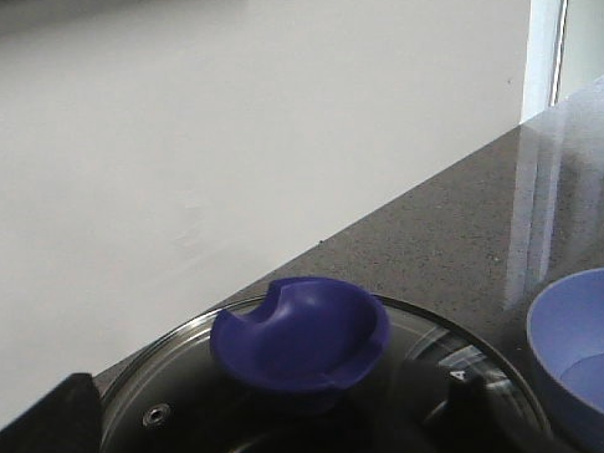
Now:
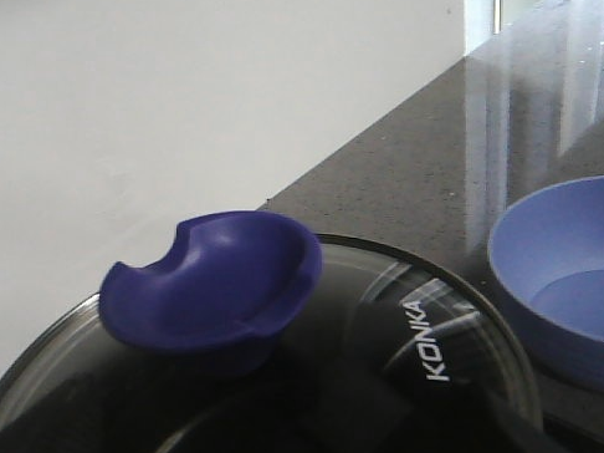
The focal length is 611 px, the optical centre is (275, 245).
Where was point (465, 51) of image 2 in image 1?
[521, 119]
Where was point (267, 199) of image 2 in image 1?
[320, 241]
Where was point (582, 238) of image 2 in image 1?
out of view
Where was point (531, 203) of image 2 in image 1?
[570, 283]
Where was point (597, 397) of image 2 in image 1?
out of view
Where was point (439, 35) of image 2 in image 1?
[498, 104]
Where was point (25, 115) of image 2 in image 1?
[125, 151]
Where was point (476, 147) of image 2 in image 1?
[523, 216]
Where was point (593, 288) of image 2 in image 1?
out of view
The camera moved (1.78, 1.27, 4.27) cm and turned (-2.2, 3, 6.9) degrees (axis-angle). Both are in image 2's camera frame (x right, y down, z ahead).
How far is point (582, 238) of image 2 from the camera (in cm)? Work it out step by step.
Match in image 1: out of view, so can't triangulate
Depth by eye ≈ 38.7 cm
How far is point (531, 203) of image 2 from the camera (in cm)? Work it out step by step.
Match in image 1: (570, 283)
Lens distortion: small
Corrected for the turn = (570, 283) rotated by (2.2, -3, -6.9) degrees = (532, 226)
Shift in y = 226 − 203 = 23 px
Pixels from centre = 226 − 245 = -19 px
Depth = (focal length × move down − pixels from centre × move ahead) ÷ shift = (611 × 1.27 − (-19) × 4.27) ÷ 23 = (775.97 − (-81.13)) ÷ 23 = 857.1 ÷ 23 = 37.3 cm
